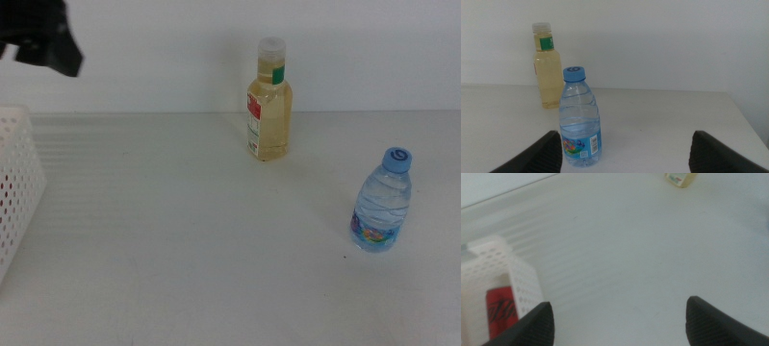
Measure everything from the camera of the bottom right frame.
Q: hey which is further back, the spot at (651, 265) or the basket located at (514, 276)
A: The spot at (651, 265), I'd say.
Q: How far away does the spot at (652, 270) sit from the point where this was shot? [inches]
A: 17.3 inches from the camera.
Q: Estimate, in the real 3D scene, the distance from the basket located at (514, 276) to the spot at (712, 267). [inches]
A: About 14.0 inches, straight-line.
